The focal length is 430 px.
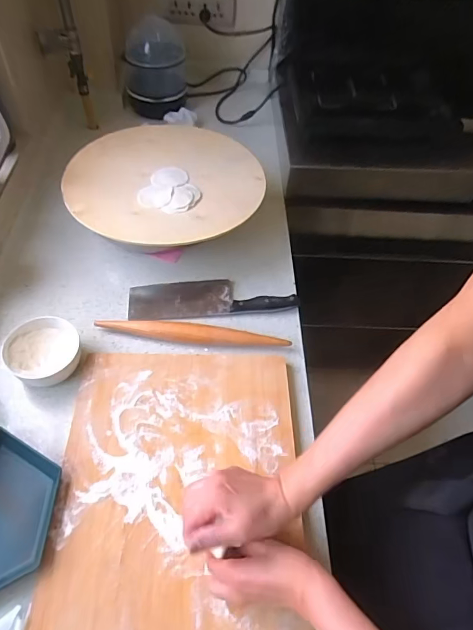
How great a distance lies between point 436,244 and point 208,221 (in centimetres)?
65.7

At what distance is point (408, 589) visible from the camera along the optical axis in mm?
430

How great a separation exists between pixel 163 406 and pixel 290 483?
246 mm

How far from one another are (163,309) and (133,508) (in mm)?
335

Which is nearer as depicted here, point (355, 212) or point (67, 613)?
point (67, 613)

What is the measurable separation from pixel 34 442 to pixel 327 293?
876 millimetres

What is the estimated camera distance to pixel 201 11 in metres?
1.25

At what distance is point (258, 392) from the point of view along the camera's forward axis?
25.25 inches

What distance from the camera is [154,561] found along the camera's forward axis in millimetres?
486

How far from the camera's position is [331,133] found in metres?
0.97

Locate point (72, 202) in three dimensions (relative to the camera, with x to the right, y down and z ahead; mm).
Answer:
(-282, -189, 743)

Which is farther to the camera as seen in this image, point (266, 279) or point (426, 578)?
point (266, 279)

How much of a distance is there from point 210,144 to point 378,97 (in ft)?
1.81

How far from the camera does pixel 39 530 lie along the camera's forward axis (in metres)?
0.51

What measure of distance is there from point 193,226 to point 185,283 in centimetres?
11.1

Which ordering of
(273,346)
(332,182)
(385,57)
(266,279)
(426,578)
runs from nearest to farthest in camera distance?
(426,578) < (273,346) < (266,279) < (332,182) < (385,57)

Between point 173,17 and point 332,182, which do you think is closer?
point 332,182

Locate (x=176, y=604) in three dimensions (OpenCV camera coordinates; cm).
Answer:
(-6.7, 32.5, 46.1)

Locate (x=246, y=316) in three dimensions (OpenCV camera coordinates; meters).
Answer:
(0.016, 0.006, 0.747)

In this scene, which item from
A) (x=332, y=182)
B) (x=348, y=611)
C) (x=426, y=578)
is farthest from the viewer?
(x=332, y=182)

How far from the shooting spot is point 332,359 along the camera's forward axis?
1.68m

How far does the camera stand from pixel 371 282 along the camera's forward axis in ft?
3.93

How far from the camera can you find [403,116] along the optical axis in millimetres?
995
